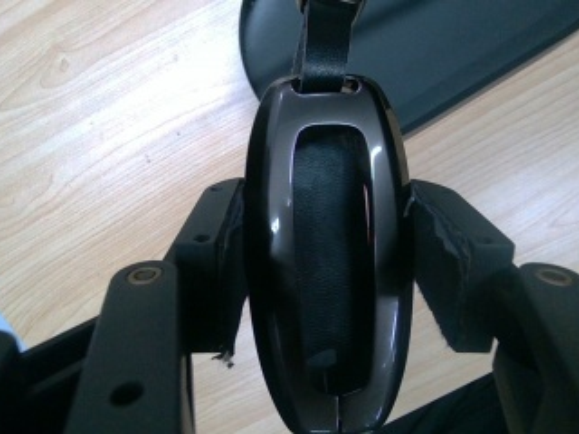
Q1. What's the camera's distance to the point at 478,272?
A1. roughly 76 millimetres

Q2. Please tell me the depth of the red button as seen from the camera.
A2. no red button visible

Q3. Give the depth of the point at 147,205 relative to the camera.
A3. roughly 320 millimetres

